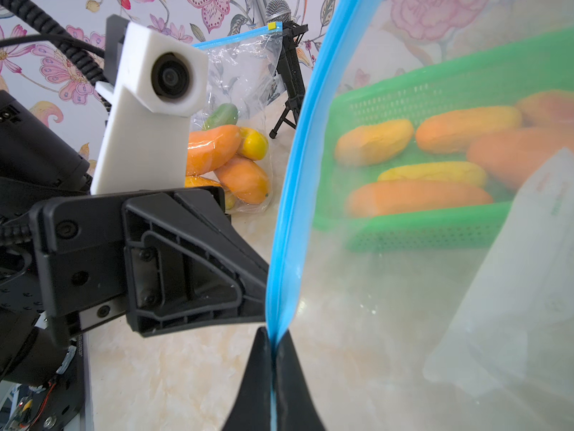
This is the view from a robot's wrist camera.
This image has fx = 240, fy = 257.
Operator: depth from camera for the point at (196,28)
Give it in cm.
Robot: approximately 59.0 cm
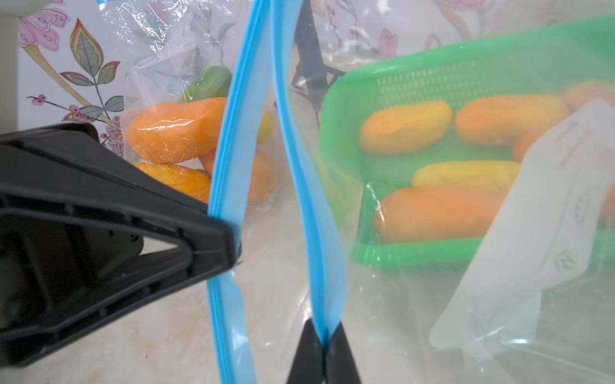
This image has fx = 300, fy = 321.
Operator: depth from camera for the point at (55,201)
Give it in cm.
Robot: approximately 8.9 cm
